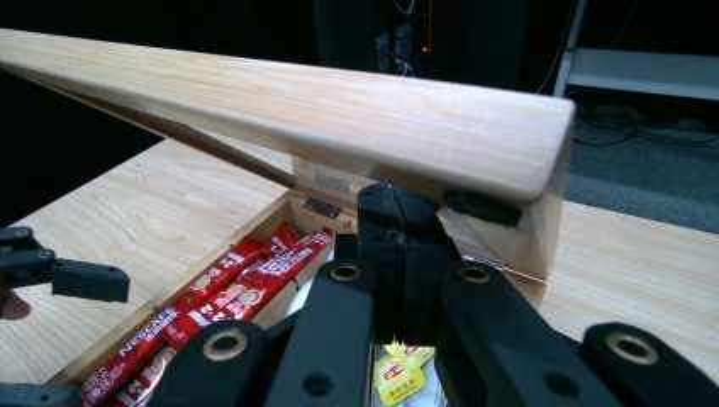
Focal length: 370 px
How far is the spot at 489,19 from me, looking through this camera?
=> 1.458 m
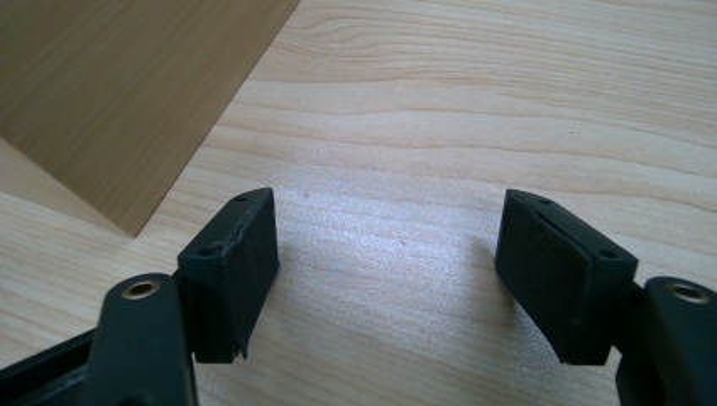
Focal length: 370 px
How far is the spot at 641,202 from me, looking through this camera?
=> 0.116 m
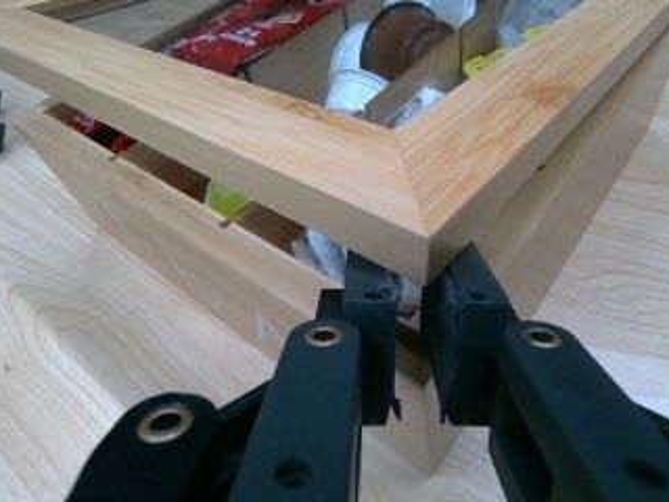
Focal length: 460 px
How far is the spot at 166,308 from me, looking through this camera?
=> 0.226 m
